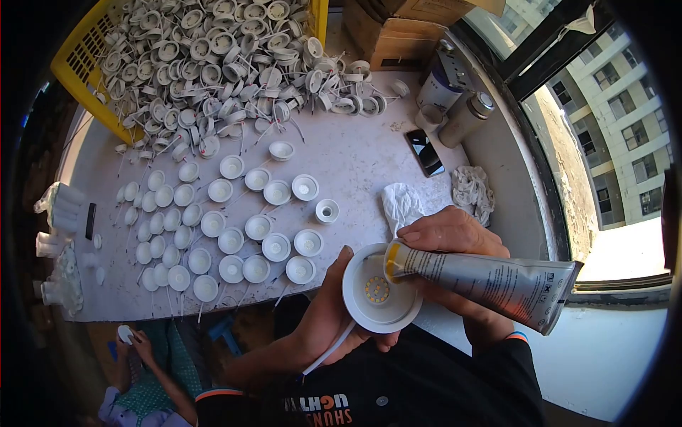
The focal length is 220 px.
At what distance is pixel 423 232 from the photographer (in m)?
0.138

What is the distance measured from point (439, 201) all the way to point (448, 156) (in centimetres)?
17.1

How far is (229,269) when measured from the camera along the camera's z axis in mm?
504

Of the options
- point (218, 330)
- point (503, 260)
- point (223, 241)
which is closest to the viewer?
point (503, 260)

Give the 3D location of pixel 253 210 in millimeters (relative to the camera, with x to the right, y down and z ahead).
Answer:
(-254, -21, 559)

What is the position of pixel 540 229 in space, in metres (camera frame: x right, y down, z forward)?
(0.563, 0.034, 0.446)

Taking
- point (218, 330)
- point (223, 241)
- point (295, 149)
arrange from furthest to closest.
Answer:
point (218, 330)
point (295, 149)
point (223, 241)

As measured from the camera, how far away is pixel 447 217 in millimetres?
146

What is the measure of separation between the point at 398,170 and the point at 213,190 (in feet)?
1.778

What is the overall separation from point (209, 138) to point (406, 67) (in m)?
0.761

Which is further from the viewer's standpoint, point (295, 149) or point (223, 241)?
point (295, 149)

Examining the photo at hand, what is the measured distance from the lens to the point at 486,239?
126 millimetres

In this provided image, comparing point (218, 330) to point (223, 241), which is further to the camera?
point (218, 330)

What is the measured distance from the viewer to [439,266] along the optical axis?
0.116m

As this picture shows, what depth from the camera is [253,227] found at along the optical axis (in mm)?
528

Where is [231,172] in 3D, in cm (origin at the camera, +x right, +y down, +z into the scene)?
(-32.6, -12.8, 54.9)

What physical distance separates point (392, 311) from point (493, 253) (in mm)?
92

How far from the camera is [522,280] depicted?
9.1 centimetres

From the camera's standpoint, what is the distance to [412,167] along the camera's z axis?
63.8 cm

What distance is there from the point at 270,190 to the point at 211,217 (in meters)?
0.191

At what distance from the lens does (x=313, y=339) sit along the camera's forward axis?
171 millimetres

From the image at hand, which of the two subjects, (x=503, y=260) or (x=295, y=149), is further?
(x=295, y=149)

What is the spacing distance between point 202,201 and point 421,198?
0.658m
